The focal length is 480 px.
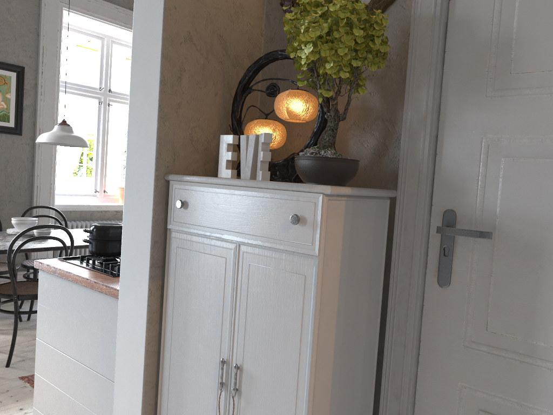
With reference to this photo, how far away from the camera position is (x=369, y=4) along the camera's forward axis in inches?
61.2

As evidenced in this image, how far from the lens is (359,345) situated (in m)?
1.38

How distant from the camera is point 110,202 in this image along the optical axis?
5496 millimetres

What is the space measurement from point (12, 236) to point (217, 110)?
8.98 feet

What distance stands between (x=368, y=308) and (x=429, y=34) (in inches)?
32.3

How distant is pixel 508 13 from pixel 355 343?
1002mm

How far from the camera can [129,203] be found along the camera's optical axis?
5.39 ft

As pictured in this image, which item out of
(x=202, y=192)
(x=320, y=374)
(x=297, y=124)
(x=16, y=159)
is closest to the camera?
(x=320, y=374)

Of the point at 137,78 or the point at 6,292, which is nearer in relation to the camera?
the point at 137,78

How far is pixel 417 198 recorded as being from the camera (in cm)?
142

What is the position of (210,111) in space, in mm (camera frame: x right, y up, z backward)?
(-308, 344, -1708)

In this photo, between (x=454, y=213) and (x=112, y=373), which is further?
(x=112, y=373)

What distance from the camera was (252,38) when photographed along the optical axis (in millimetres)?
1836

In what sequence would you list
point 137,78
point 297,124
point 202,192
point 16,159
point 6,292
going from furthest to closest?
point 16,159, point 6,292, point 297,124, point 137,78, point 202,192

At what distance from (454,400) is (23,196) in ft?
14.1

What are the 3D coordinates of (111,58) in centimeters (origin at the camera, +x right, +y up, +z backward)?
(-209, 167, -538)

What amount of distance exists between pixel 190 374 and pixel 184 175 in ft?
2.06

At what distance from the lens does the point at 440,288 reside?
1.41 metres

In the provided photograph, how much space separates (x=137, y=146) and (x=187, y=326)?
62cm

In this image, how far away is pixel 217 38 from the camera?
1704mm

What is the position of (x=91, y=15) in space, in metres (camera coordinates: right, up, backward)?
(-2.03, 1.90, -4.73)

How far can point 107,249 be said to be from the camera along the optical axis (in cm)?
220

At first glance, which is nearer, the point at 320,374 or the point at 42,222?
the point at 320,374
